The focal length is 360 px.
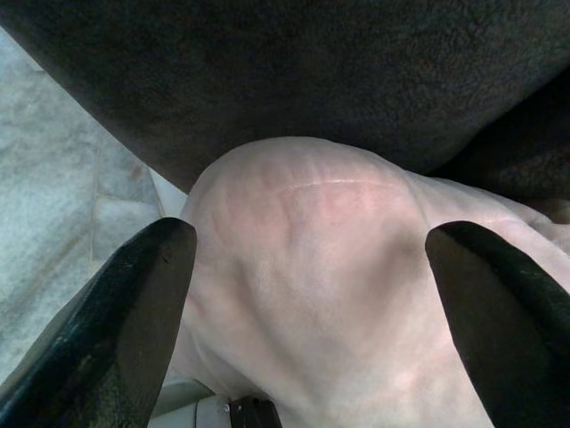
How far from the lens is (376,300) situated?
0.11 metres

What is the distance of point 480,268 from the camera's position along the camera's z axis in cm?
7.7

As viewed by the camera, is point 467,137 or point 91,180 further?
point 91,180

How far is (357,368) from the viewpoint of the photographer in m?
0.12

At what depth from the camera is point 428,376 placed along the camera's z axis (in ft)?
0.41

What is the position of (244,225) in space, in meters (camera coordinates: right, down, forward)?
(-0.013, 0.004, 0.105)

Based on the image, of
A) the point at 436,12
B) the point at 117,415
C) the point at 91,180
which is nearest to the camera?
the point at 117,415

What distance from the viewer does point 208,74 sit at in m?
0.13

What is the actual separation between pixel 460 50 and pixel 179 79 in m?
0.10

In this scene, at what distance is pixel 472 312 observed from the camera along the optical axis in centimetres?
8.1

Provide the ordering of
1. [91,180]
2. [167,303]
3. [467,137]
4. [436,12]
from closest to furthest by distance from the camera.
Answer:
[167,303] < [436,12] < [467,137] < [91,180]

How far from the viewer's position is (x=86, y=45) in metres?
0.12

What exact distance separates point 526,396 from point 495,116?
146mm

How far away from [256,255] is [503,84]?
119 millimetres

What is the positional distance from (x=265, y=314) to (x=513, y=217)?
0.12 metres

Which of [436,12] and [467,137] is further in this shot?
[467,137]

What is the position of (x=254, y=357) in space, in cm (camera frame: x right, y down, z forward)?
(-1.1, 5.0, 12.3)

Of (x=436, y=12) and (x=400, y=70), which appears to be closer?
(x=436, y=12)

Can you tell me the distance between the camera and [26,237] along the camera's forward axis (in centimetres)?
53.6

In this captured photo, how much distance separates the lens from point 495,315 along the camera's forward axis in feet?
0.24

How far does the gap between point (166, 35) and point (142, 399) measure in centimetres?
10.4

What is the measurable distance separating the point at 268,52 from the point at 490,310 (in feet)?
0.33

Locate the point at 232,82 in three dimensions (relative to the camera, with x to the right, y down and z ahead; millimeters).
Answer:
(-21, -50, 137)
